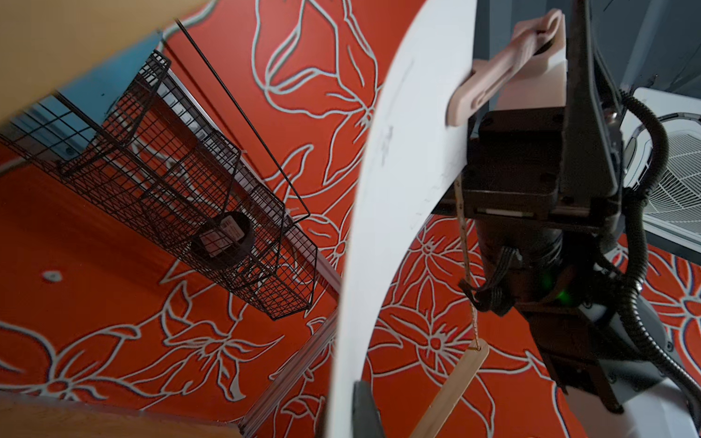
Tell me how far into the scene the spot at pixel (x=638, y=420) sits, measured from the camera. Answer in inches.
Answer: 8.0in.
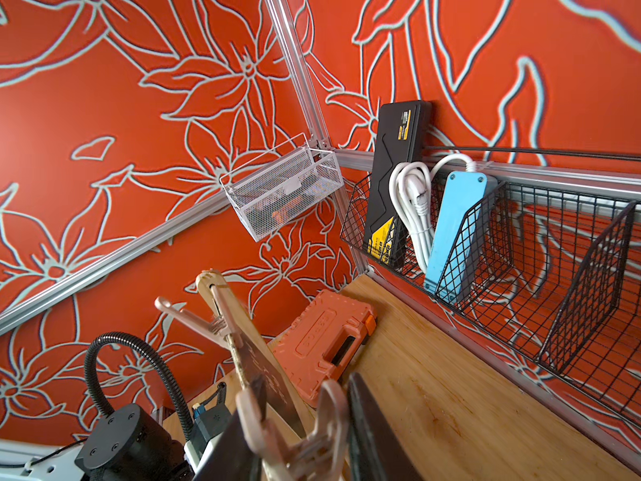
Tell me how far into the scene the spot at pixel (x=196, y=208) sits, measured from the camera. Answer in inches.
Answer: 25.5in.
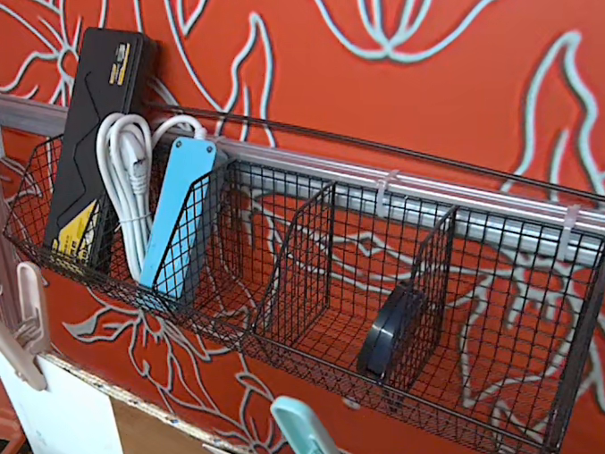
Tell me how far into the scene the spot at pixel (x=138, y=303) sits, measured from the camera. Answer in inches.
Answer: 23.0in.
